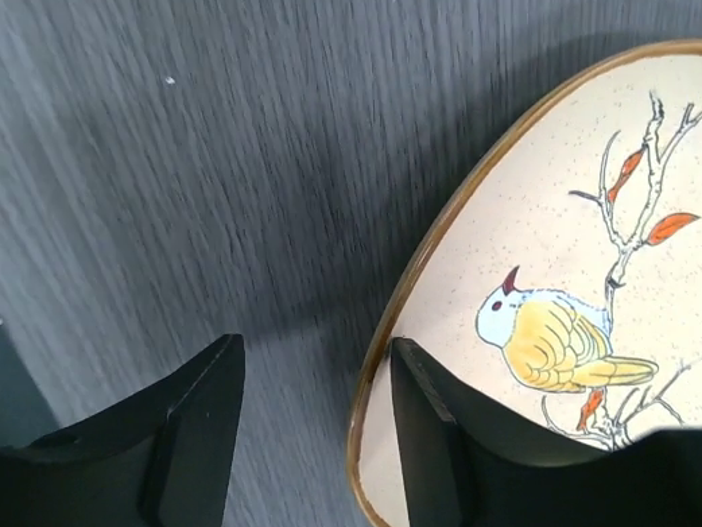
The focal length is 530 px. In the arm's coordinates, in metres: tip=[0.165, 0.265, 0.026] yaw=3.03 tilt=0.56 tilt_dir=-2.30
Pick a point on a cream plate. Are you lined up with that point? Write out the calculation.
Cream plate: at (613, 194)
Where the gripper would land: (299, 323)
Offset right in the image ≈ 0.100 m
Offset up in the image ≈ 0.036 m
Image right, in the arm's axes = (cos(yaw), sin(yaw)) = (cos(3.03), sin(3.03)) = (-0.994, 0.111)
Image up, in the arm's axes = (-sin(yaw), cos(yaw)) = (-0.111, -0.994)
Move = offset right · image right + offset up · image up = 0.100 · (-0.994, 0.111) + 0.036 · (-0.111, -0.994) = (-0.103, -0.025) m
Goal = tip + move = (0.165, 0.265) + (-0.103, -0.025) = (0.062, 0.240) m
Length of the move = √((-0.103)² + (-0.025)²) = 0.106 m
Lined up (within 0.02 m)? 0.106 ≥ 0.02, so no
